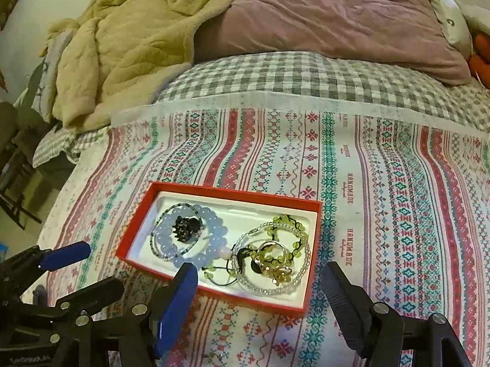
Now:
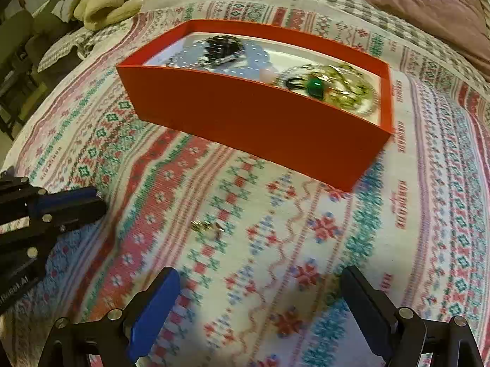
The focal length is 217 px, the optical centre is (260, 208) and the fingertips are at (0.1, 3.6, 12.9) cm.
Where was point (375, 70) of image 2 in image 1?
[310, 209]
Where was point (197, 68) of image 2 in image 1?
[173, 265]
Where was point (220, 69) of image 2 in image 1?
[190, 254]
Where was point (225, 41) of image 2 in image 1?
[186, 224]
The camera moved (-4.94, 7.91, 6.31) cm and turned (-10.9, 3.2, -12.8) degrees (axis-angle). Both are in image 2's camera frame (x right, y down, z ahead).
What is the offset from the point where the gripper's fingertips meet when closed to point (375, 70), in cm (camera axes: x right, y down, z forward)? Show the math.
Same point in image 1: (310, 209)
Lens distortion: too large to triangulate
Depth by eye ~ 12.2 cm
Right of the camera ~ 8.6 cm
Down from the camera ~ -10.5 cm
Offset = (right, down, depth) - fingertips = (8.6, -10.5, 12.2) - (0.1, 3.6, 12.9) = (8.5, -14.1, -0.7) cm
Between the fingers? no
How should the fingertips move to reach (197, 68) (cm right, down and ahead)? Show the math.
Same point in image 1: (173, 265)
Lens distortion: too large to triangulate
Depth by eye ~ 11.9 cm
Right of the camera ~ -4.2 cm
Down from the camera ~ -9.4 cm
Offset = (right, down, depth) - fingertips = (-4.2, -9.4, 11.9) - (0.1, 3.6, 12.9) = (-4.3, -13.0, -1.0) cm
Between the fingers? no
